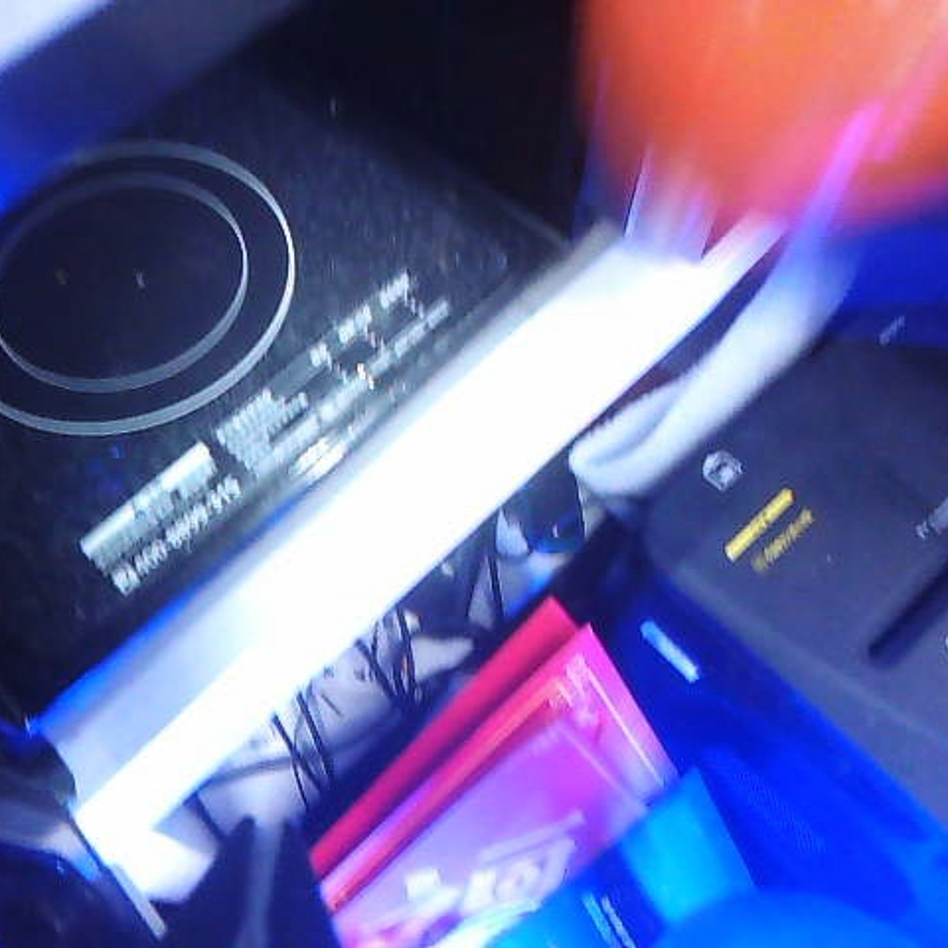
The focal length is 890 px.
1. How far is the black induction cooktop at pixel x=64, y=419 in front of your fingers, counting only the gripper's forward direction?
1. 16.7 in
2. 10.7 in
2
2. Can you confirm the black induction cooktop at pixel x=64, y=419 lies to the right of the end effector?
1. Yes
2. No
2
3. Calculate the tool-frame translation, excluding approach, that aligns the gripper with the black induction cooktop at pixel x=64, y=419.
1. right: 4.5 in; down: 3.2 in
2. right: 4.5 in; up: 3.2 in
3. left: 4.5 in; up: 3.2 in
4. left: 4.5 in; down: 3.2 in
4
